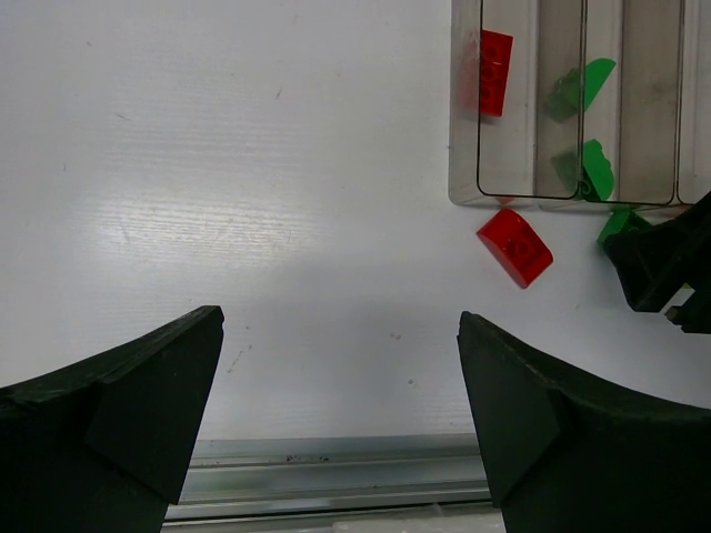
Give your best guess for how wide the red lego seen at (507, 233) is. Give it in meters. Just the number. 0.036
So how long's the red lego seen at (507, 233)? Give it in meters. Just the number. 0.058
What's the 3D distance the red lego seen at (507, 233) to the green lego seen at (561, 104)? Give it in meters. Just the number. 0.116
